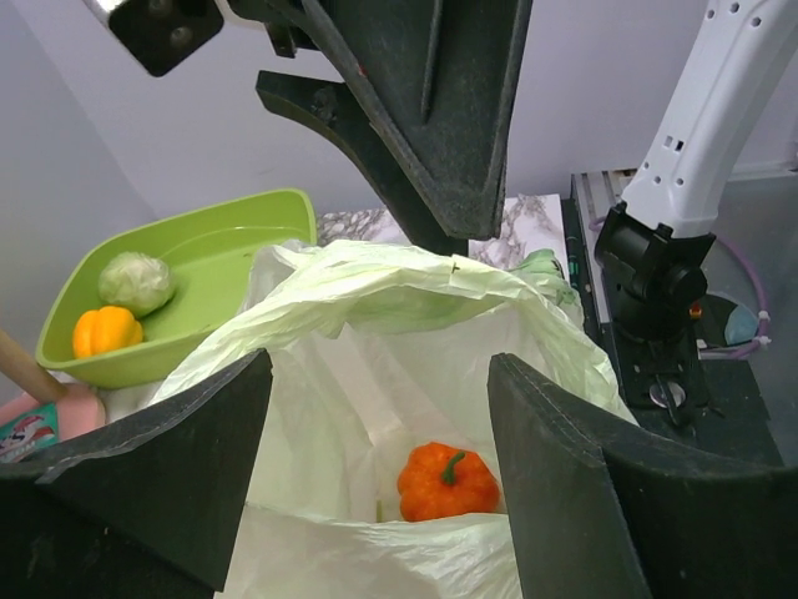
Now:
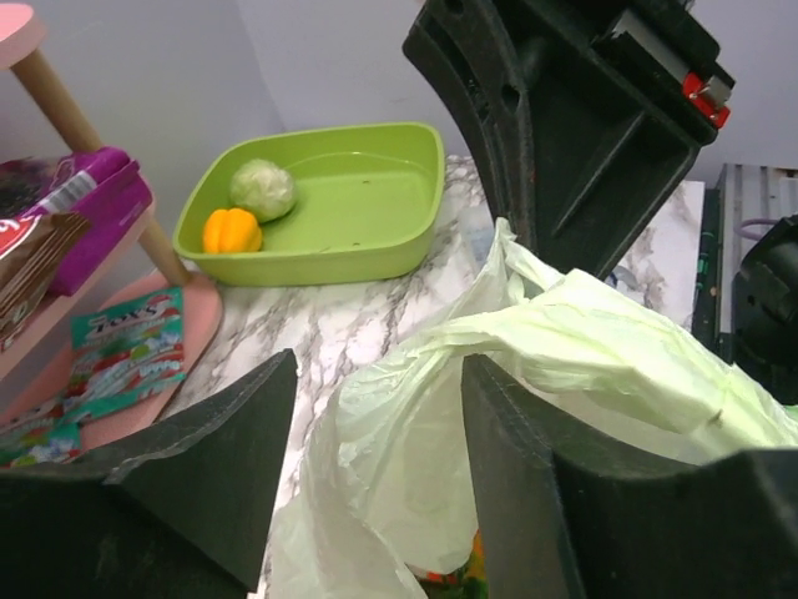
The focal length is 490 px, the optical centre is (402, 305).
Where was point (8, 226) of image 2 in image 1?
out of view
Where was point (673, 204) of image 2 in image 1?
[537, 217]
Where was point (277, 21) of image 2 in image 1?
[126, 116]
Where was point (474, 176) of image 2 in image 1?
[351, 229]
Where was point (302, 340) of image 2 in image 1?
hidden
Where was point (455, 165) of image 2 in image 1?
[332, 222]
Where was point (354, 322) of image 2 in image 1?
hidden
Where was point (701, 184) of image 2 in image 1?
[556, 195]
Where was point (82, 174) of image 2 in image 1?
out of view
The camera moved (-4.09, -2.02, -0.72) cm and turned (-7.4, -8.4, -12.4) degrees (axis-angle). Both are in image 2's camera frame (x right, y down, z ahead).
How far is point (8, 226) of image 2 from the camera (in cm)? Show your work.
Match in image 1: out of view, so can't triangulate
Depth ≈ 31.0 cm
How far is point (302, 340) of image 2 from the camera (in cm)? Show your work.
Match in image 1: hidden, so can't triangulate
Depth ≈ 59.3 cm
